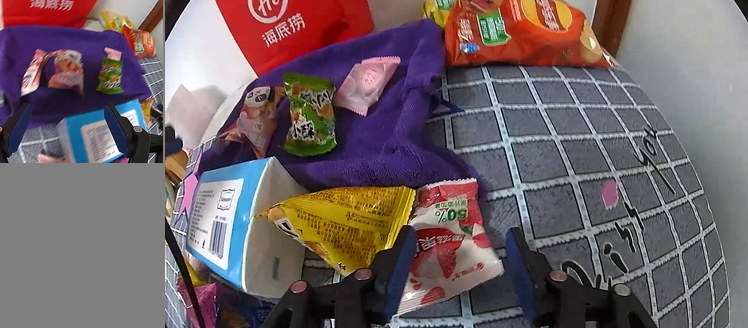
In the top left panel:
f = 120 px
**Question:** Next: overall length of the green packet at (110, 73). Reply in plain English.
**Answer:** I make the green packet at (110, 73) about 7.5 centimeters.

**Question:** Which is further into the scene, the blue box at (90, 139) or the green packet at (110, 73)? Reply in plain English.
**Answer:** The green packet is farther.

